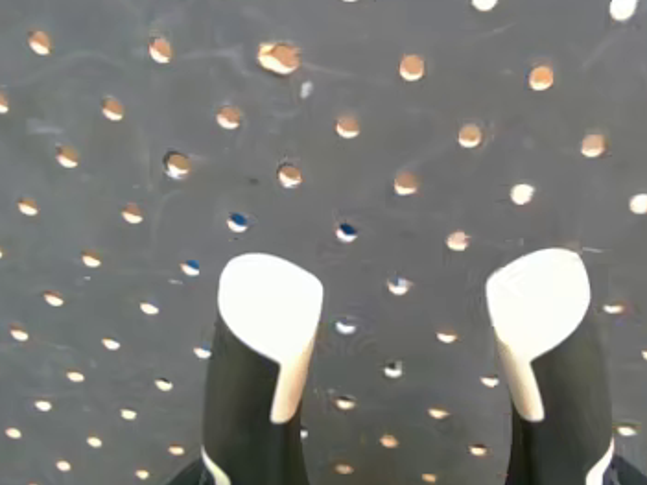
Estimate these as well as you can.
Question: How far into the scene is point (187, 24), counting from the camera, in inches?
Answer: 5.3 in

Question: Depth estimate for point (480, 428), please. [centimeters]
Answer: 16.3 cm

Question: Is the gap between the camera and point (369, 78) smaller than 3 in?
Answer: no

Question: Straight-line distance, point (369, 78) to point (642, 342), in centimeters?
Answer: 9.4 cm

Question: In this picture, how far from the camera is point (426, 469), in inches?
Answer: 6.8 in

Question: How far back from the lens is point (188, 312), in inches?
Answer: 6.5 in

